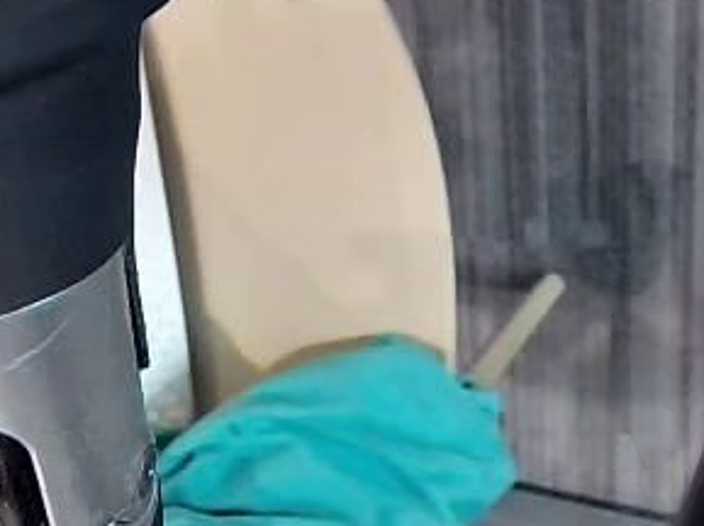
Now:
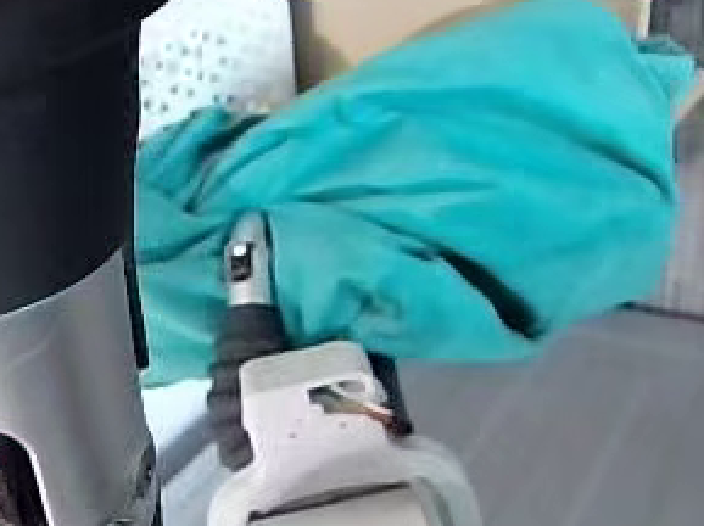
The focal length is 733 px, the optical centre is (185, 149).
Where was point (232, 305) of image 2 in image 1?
out of view
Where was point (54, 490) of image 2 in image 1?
on the gripper
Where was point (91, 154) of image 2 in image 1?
on the gripper
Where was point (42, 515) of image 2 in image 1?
on the gripper
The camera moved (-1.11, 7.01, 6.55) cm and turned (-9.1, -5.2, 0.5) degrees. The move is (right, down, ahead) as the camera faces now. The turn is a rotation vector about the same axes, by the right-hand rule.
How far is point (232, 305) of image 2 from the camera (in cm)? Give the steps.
In image 1: out of view, so can't triangulate
Estimated depth: about 24.1 cm
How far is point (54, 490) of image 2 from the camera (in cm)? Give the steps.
In image 1: it moves with the camera, so can't triangulate
Estimated depth: about 7.4 cm
